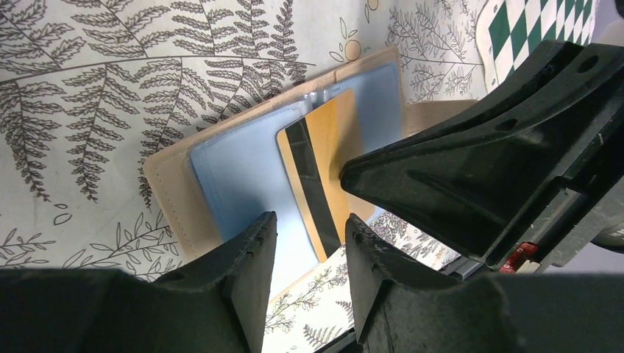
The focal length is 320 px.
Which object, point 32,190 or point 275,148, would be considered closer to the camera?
point 32,190

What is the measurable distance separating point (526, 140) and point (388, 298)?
104 millimetres

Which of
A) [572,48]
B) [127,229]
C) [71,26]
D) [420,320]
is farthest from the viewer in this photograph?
[572,48]

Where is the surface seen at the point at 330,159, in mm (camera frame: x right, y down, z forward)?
(9, -11, 168)

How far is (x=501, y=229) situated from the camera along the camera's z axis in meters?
0.142

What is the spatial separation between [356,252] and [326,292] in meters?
0.115

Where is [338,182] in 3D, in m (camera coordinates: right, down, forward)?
(0.014, 0.002, 0.176)

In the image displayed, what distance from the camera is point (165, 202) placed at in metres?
0.121

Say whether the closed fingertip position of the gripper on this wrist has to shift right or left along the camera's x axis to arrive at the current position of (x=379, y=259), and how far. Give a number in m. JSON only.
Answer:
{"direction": "right", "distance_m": 0.021}

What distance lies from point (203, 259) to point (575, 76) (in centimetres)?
14.9

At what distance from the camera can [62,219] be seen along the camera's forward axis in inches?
4.03

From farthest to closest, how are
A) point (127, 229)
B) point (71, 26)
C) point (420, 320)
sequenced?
point (127, 229) > point (71, 26) > point (420, 320)

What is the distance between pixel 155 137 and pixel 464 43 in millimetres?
241

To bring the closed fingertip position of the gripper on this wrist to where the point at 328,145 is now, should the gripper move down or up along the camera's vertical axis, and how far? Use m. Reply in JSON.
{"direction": "up", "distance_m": 0.037}

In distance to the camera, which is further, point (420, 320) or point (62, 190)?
point (62, 190)

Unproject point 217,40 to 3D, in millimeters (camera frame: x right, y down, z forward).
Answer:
(-37, -54, 121)

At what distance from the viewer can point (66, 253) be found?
10.5 centimetres

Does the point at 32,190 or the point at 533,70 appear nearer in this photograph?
the point at 32,190

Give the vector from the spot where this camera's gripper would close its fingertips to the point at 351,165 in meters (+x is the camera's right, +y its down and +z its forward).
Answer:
(0.022, -0.026, 0.015)

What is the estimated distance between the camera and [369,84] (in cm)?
17.9

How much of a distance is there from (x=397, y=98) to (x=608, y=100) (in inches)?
4.16

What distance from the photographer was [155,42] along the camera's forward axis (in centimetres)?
10.8

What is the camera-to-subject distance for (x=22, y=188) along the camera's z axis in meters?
0.094

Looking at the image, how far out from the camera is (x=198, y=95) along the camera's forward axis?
122 mm

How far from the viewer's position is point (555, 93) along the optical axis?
12.3 cm

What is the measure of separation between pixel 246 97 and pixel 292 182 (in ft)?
0.147

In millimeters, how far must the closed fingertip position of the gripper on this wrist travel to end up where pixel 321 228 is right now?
30
